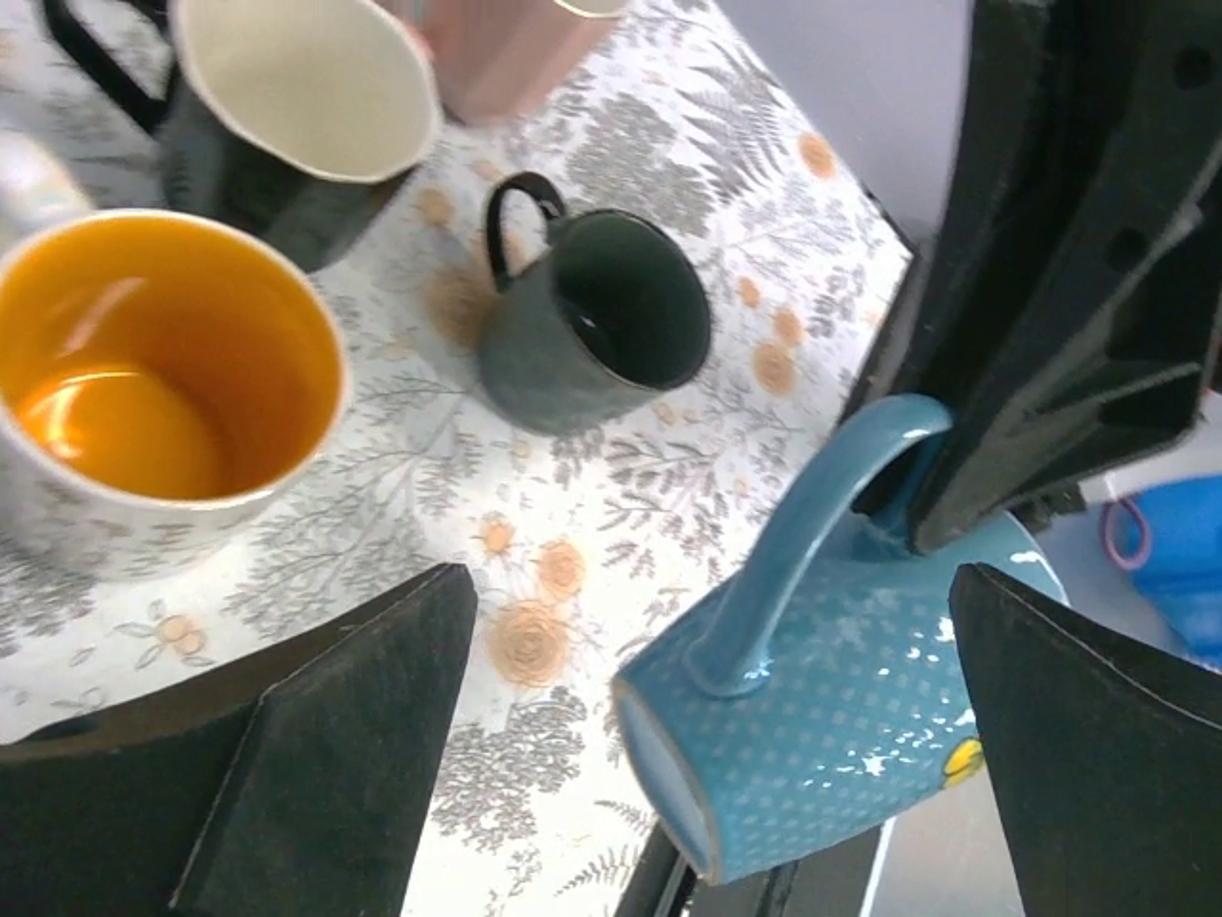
Since the black mug at (x=621, y=335) won't move, the handle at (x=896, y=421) must go to the left in the image to meet it.
Considering only the image's vertical axis, the way the handle lies from the blue mug at (x=789, y=702) is up.
Shifting the blue mug at (x=789, y=702) onto where the black mug at (x=621, y=335) is means going, along the camera's axes, 7.2 centimetres left, 12.3 centimetres up and 26.8 centimetres forward.
In terms of distance from the viewer, the black mug at (x=621, y=335) is, compared with the handle, farther.
